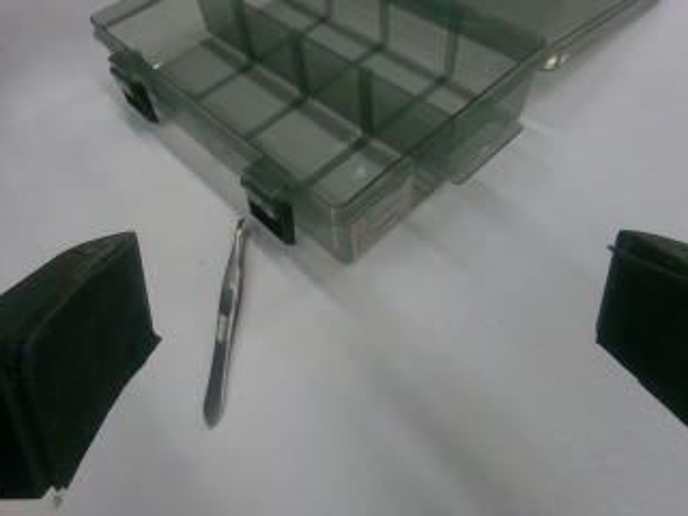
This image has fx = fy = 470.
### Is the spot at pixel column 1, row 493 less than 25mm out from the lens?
no

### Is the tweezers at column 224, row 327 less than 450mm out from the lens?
yes

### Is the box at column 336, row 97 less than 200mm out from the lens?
no

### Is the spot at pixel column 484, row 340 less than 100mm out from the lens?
no

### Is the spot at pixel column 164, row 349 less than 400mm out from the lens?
yes

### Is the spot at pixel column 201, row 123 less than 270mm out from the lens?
yes

